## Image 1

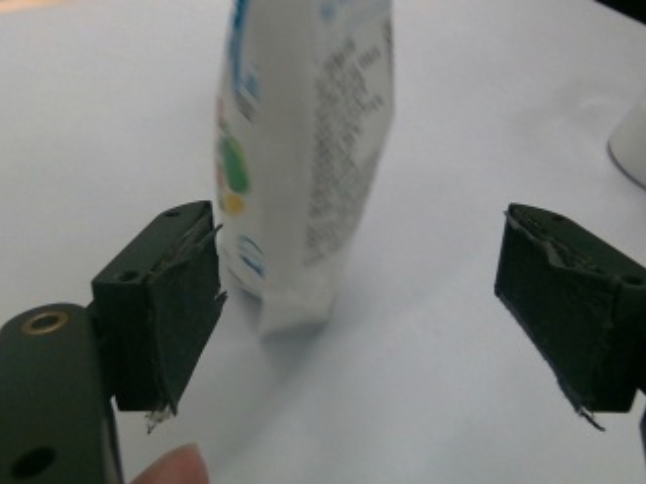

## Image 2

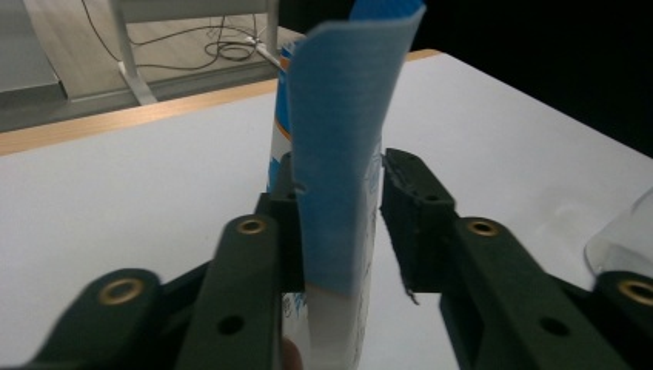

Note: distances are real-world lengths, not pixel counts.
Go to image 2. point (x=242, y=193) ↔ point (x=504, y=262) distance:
0.237 m
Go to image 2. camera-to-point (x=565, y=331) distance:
0.050 m
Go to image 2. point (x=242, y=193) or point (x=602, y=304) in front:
point (x=602, y=304)
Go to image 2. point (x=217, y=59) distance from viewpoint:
1.824 m
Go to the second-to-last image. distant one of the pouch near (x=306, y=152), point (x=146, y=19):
point (x=146, y=19)
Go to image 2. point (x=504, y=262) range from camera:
0.064 m
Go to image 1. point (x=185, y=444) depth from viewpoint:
0.154 m
